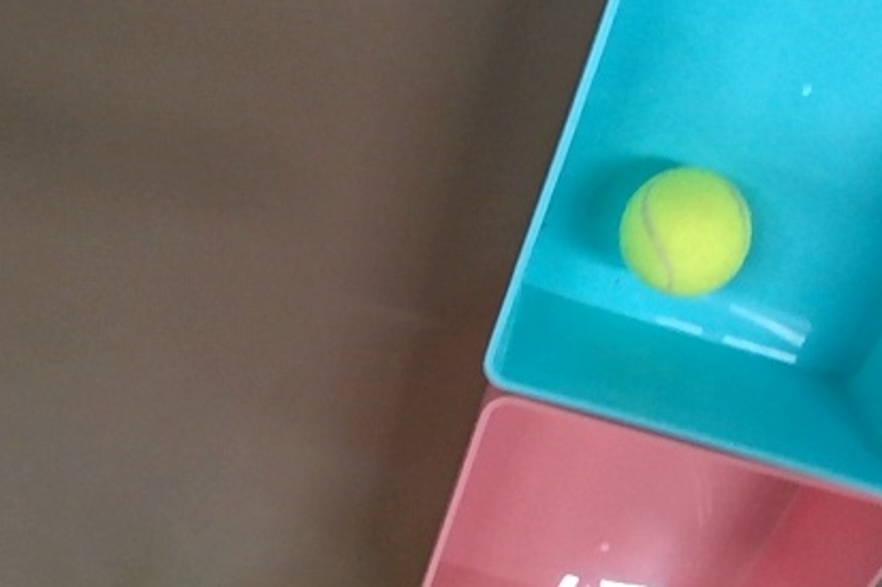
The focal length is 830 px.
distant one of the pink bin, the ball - The pink bin.
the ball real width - 2.5 inches.
